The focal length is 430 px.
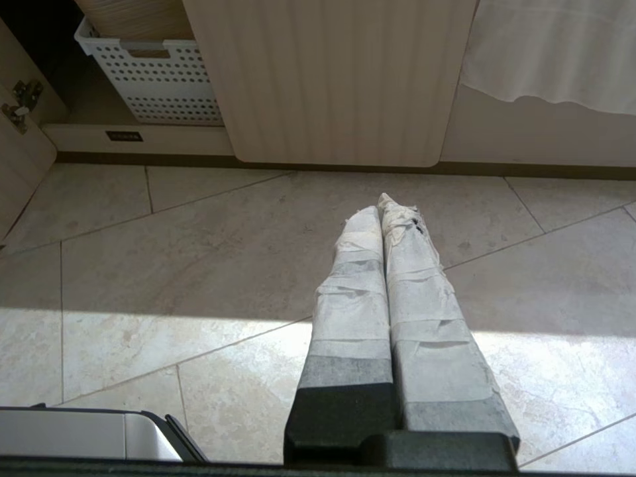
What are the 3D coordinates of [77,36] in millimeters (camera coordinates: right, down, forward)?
(-424, -357, 772)

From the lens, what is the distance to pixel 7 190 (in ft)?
2.703

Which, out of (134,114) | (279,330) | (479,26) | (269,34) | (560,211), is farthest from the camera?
(134,114)

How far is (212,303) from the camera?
0.771m

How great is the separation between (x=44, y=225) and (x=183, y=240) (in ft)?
0.982

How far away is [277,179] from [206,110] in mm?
198

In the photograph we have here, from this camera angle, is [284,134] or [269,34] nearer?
[269,34]

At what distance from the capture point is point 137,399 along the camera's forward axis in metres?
0.692

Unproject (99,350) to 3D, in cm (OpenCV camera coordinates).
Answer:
(-37.3, 19.2, 74.2)

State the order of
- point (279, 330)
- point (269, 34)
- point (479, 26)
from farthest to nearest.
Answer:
point (279, 330) > point (269, 34) > point (479, 26)

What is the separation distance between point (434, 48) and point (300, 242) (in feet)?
1.349

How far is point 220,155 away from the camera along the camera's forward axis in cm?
90.5

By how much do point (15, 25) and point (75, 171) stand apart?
326 millimetres

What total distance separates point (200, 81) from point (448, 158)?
49.9cm

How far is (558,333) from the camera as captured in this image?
26.74 inches

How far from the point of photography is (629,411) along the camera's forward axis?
1.994 ft

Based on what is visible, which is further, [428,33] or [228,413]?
[228,413]

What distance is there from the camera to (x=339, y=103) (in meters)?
0.729

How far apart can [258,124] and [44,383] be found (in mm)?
567

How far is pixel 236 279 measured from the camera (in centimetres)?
79.2

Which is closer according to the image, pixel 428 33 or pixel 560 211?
pixel 428 33

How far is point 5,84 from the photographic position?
80.2 centimetres

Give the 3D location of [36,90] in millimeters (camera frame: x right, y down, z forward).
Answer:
(-550, -290, 861)
